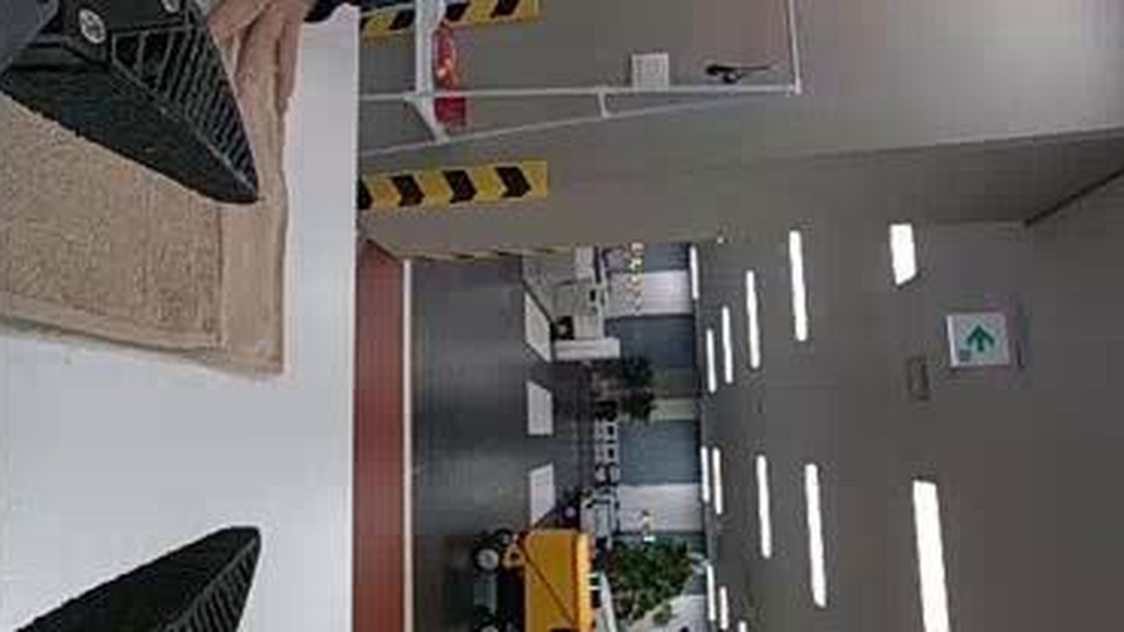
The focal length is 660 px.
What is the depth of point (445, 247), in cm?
293.6
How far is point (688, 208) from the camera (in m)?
2.515
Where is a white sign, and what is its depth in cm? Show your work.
Location: (976, 329)
Opposite edges: (949, 340), (1010, 340)
Span in pixels = 1010 − 949 = 61 px
Real span ≈ 24.2 cm
Depth = focal length × real span ÷ span in pixels = 660 × 24.2 ÷ 61 = 261.8 cm
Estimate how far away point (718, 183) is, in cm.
227.7
